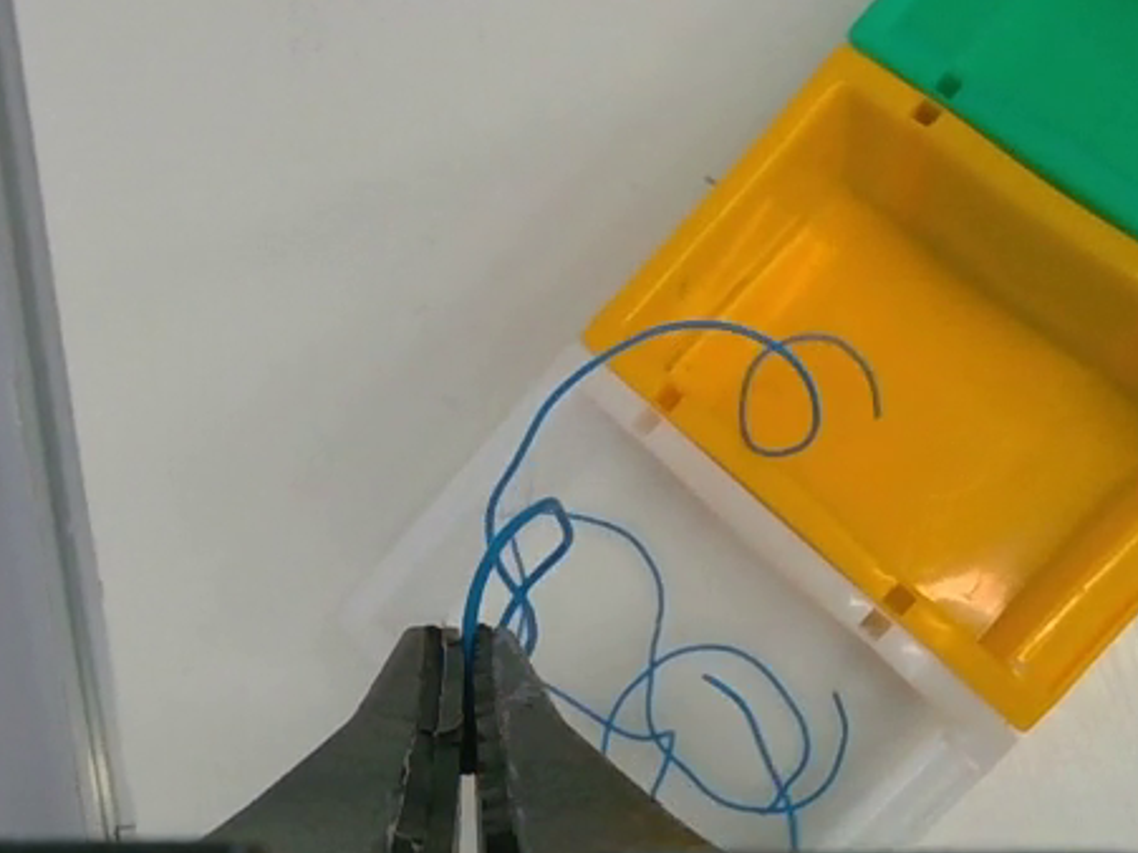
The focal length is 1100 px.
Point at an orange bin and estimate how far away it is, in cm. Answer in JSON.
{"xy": [1088, 427], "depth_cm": 36.4}
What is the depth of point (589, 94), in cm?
43.6
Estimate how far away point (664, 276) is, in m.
0.336
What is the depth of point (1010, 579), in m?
0.367
